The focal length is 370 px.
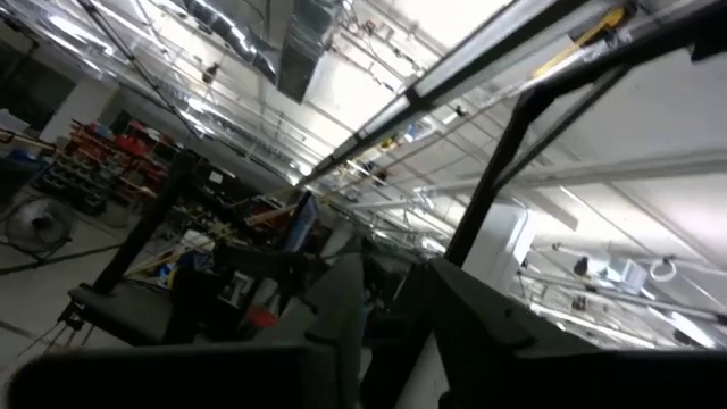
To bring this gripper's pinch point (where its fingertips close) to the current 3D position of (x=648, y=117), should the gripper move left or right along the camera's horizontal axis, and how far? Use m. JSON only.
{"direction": "right", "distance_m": 1.836}

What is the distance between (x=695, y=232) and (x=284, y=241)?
3.742 meters

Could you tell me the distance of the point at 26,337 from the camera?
2262mm

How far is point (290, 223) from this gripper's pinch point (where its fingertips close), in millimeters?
897

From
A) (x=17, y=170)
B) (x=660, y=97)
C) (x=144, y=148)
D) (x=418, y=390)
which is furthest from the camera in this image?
(x=144, y=148)

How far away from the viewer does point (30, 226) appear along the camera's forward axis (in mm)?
3339

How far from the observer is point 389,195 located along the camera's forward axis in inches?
209.21

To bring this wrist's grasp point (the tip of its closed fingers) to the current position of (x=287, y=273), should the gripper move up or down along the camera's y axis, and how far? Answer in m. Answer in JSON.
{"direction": "down", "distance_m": 0.078}

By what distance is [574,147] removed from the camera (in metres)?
3.018

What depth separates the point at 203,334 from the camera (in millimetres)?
1069

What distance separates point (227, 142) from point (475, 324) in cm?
553.6

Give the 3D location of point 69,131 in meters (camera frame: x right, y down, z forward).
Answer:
(-3.627, -0.937, 4.444)

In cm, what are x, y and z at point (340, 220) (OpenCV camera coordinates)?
(-38.7, 19.0, 538.3)

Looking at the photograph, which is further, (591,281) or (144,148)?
(144,148)

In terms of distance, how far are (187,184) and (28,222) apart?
345.0 cm

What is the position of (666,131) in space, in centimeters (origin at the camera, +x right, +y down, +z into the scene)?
(197.6, -50.6, 240.0)

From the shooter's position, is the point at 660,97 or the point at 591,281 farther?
the point at 591,281

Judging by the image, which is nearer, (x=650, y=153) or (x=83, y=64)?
(x=650, y=153)

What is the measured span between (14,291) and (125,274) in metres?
2.436

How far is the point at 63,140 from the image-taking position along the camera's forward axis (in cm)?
439.4

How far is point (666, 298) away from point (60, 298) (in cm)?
570.2

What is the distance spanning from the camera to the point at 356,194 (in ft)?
18.125

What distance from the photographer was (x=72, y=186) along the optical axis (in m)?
4.376

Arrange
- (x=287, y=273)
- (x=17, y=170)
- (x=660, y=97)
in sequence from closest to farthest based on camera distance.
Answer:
1. (x=287, y=273)
2. (x=660, y=97)
3. (x=17, y=170)

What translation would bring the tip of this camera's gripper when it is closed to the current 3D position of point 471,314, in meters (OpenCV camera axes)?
(0.011, 0.002, -0.037)

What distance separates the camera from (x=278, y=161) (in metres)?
5.259

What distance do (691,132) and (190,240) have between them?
292.6 centimetres
